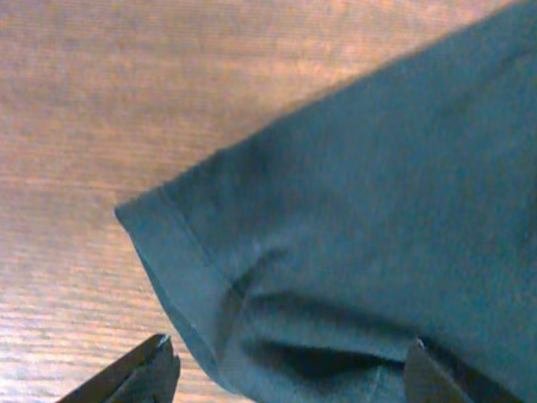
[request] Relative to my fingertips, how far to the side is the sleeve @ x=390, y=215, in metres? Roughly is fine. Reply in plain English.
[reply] 0.04 m right.
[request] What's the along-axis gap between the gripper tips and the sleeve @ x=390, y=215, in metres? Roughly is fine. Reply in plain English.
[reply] Approximately 0.08 m.
